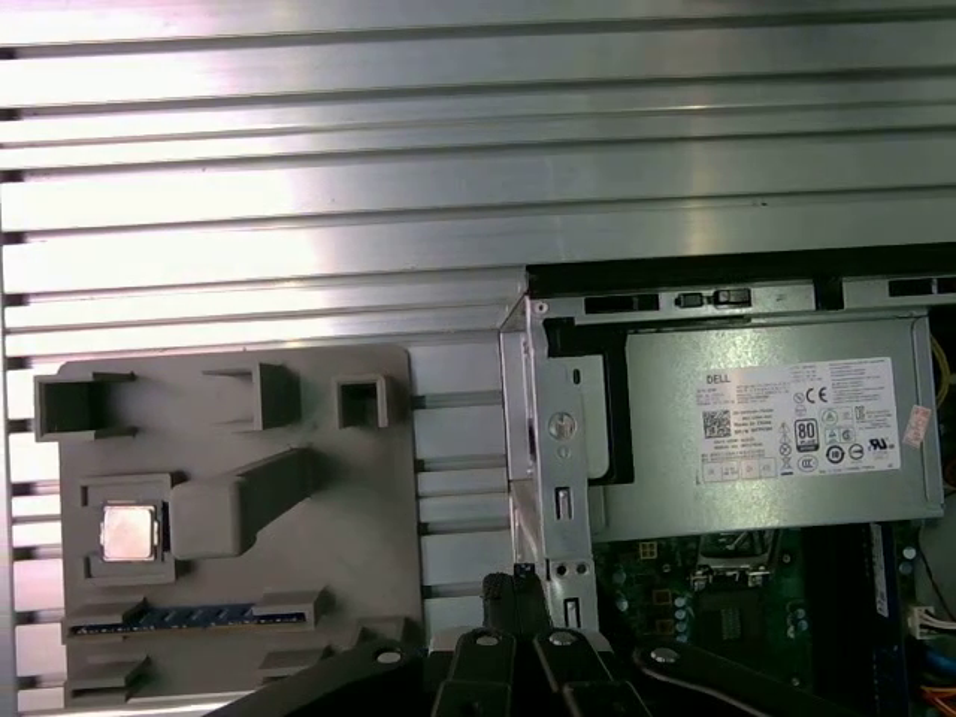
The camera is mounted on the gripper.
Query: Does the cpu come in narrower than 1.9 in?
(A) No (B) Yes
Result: (B)
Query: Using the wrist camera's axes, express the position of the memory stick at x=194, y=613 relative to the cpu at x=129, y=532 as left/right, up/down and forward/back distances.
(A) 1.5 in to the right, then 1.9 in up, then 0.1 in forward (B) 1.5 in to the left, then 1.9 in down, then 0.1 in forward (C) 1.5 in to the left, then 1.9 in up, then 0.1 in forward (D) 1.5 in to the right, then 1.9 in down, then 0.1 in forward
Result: (D)
